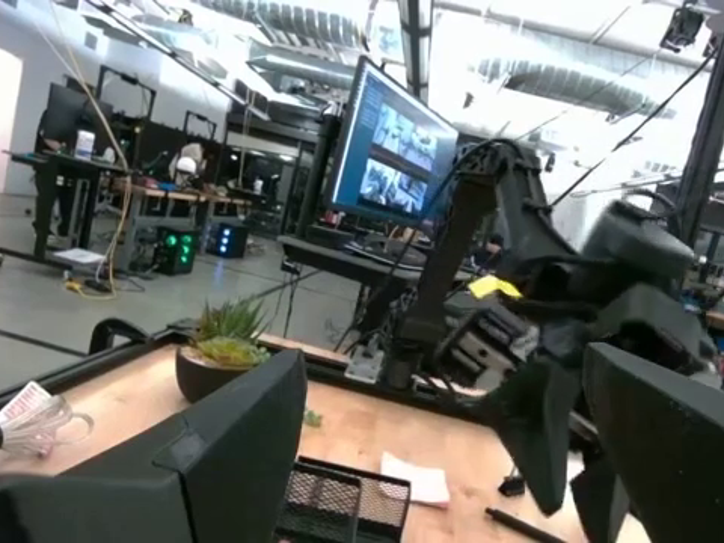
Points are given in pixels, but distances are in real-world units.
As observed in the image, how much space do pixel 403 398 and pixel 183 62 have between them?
17.641ft

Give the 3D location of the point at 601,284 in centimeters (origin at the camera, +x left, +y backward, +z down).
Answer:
(-16.5, -32.5, 0.9)

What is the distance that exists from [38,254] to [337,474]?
14.069ft

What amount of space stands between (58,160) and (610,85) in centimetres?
439.8

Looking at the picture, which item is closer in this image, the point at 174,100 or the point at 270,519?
the point at 270,519

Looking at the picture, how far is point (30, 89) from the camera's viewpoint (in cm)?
505.5

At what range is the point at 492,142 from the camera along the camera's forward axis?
55.4cm

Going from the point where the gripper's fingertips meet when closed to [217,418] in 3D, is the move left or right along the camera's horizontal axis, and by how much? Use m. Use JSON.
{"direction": "left", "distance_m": 0.039}

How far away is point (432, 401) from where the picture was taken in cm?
74.4

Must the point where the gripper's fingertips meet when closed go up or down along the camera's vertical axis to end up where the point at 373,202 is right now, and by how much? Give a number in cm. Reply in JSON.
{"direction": "up", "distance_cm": 23.3}

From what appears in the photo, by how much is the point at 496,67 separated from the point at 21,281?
408.4 centimetres

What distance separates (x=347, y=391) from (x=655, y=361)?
53.2 centimetres

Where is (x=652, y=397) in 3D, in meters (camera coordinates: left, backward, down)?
(-0.048, -0.077, 0.021)

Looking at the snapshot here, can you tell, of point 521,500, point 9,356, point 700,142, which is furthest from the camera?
point 9,356

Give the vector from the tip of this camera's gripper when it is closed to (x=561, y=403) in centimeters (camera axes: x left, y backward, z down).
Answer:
(-9.0, -14.7, 5.1)

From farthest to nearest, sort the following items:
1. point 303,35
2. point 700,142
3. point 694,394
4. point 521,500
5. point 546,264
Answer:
1. point 303,35
2. point 700,142
3. point 521,500
4. point 546,264
5. point 694,394

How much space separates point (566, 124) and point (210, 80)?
3.683 m

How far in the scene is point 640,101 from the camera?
3.990 meters

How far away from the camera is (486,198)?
24.69 inches

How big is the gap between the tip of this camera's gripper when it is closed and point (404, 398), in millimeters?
666

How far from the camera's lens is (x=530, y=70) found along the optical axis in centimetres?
410.5

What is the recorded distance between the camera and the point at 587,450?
0.924ft

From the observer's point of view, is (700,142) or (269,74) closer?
(700,142)

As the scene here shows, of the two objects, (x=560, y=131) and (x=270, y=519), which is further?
(x=560, y=131)

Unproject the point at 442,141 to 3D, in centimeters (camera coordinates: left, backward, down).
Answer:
(-29.7, -177.3, -47.6)

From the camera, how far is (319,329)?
3.394 metres

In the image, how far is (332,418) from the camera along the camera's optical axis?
0.644 metres
